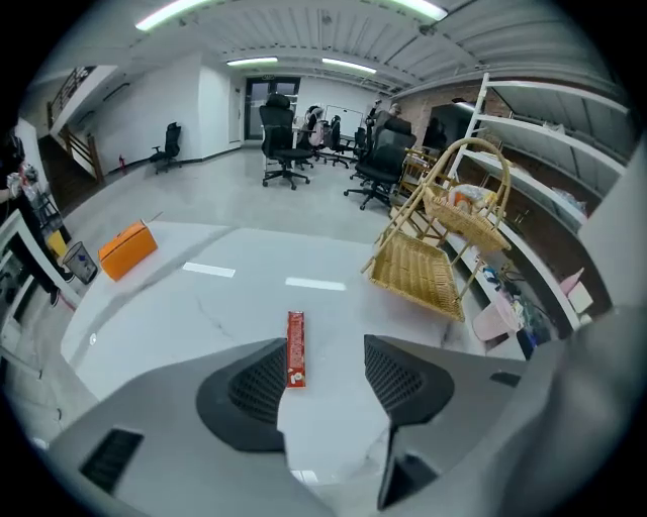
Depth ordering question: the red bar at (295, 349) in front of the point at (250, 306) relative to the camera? yes
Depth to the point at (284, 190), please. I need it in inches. about 69.7 inches
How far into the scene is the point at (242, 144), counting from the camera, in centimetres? about 417.1 centimetres
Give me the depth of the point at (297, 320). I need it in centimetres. about 23.7 centimetres
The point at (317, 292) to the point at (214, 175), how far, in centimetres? about 286.9 centimetres
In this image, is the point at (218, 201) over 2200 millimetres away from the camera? no
